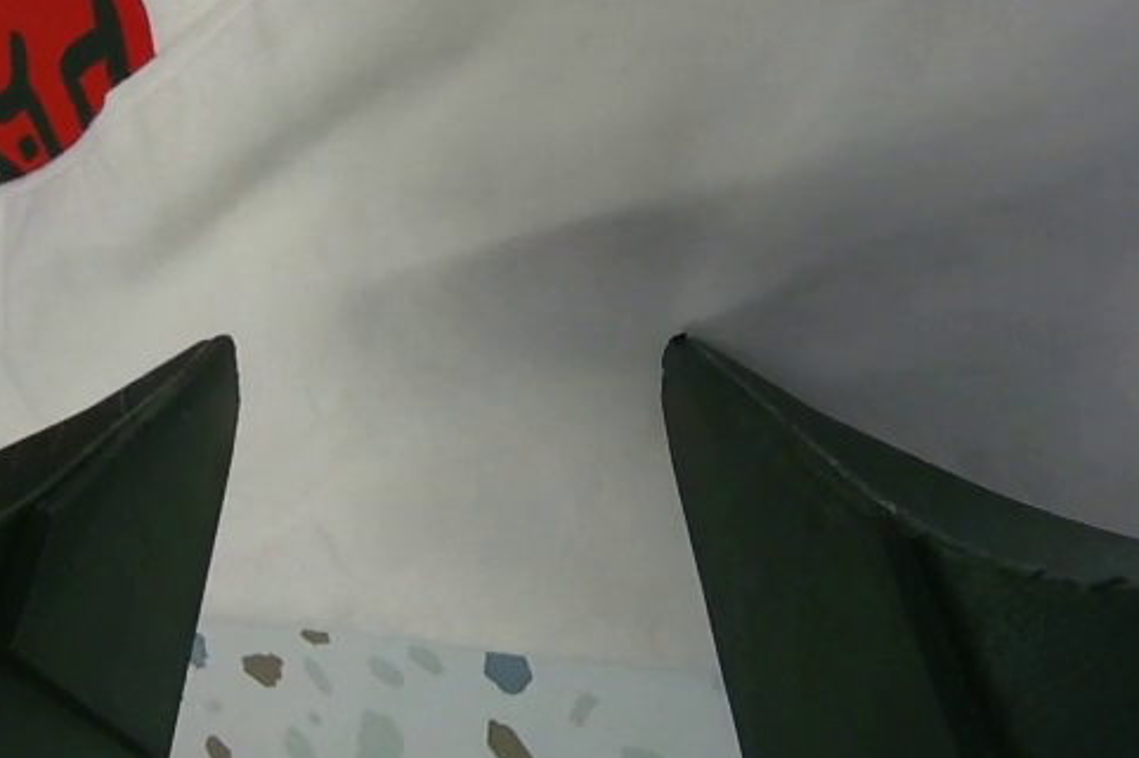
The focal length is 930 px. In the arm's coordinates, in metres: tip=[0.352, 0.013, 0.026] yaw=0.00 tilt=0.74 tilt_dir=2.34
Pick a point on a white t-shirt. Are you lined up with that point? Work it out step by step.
White t-shirt: pixel (450, 36)
Going straight down, the gripper lands at: (515, 316)
Error right in the image ≈ -0.013 m
Error up in the image ≈ 0.048 m
Image right, in the arm's axes = (cos(yaw), sin(yaw)) = (cos(0.00), sin(0.00)) = (1.000, 0.000)
Image up, in the arm's axes = (-sin(yaw), cos(yaw)) = (0.000, 1.000)
Move = error right × image right + error up × image up = -0.013 × (1.000, 0.000) + 0.048 × (0.000, 1.000) = (-0.013, 0.048) m
New position = tip + move = (0.352, 0.013) + (-0.013, 0.048) = (0.339, 0.061) m
Distance to move = √((-0.013)² + 0.048²) = 0.050 m
Lined up (within 0.02 m)? 0.050 ≥ 0.02, so no
